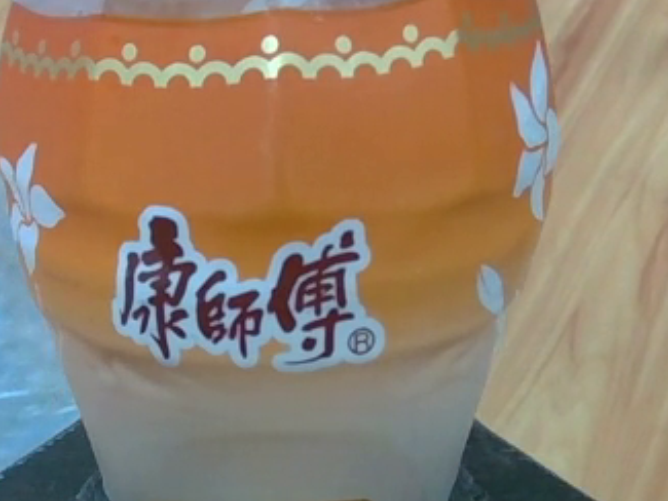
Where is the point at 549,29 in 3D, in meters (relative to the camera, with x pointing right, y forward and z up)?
(0.129, 0.543, 0.133)

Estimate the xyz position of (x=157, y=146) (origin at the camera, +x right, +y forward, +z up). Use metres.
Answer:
(-0.014, 0.068, 0.008)

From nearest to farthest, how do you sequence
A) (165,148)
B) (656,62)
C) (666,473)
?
(165,148) → (666,473) → (656,62)

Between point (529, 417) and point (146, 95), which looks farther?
point (529, 417)

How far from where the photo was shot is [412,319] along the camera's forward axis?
73mm

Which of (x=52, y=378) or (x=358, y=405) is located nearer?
(x=358, y=405)

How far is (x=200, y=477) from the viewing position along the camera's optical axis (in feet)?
0.252

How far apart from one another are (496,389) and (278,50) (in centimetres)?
36.7

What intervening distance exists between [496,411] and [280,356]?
354 mm

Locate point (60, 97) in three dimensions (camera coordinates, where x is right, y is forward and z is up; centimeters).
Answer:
(-2.2, 7.0, 1.2)

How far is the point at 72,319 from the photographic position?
0.244 ft

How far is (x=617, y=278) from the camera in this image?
0.439 meters

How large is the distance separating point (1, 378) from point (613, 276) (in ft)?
0.945

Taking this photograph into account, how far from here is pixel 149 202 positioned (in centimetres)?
6.8

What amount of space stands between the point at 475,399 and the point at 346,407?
0.017 m

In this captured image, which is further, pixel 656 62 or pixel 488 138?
pixel 656 62

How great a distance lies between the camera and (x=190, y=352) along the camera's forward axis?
0.234 ft

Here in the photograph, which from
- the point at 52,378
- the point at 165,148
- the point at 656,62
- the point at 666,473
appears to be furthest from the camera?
the point at 656,62

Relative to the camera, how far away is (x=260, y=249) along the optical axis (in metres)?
0.068

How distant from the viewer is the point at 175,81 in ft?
0.220

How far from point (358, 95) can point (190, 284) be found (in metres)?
0.020

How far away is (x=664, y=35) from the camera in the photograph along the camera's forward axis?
1.723ft
